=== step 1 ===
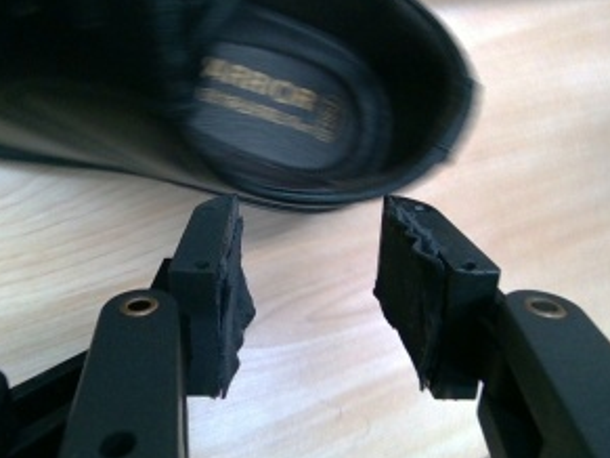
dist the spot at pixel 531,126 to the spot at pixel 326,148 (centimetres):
14.6
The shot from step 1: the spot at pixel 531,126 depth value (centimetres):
28.6
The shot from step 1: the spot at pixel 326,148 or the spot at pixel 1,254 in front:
spot at pixel 1,254
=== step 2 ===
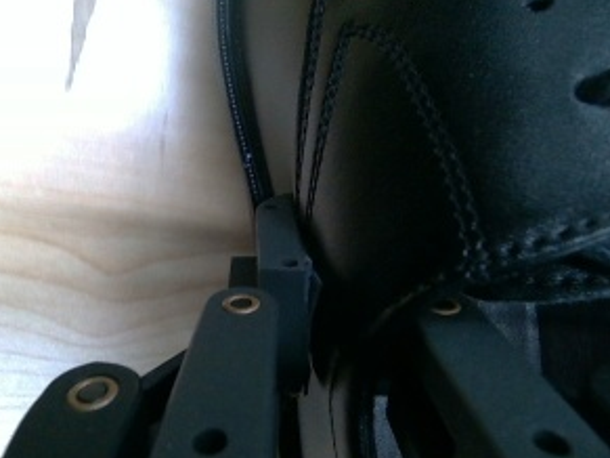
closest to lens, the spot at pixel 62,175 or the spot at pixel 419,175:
spot at pixel 419,175
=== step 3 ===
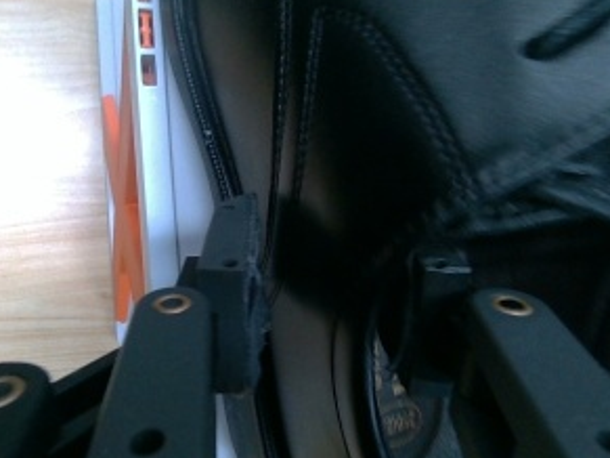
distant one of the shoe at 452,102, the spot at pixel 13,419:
shoe at 452,102
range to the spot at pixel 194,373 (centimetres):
5.9
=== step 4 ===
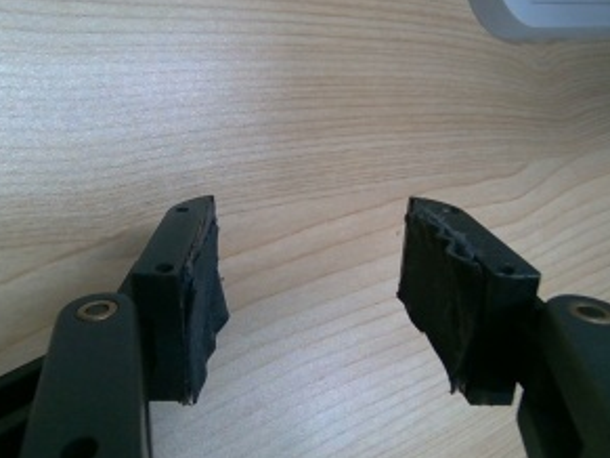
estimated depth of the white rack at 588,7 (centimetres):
19.7
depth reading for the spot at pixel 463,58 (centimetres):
17.4
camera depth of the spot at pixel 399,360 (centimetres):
15.9
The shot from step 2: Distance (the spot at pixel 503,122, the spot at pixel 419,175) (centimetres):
1.4
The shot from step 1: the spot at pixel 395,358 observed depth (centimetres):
26.0
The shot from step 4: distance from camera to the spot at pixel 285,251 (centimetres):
13.6
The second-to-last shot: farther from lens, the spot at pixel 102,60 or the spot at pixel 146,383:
spot at pixel 102,60
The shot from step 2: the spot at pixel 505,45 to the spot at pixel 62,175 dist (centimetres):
14.9
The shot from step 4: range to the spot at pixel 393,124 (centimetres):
15.6
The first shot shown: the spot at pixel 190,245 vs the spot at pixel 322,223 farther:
spot at pixel 322,223
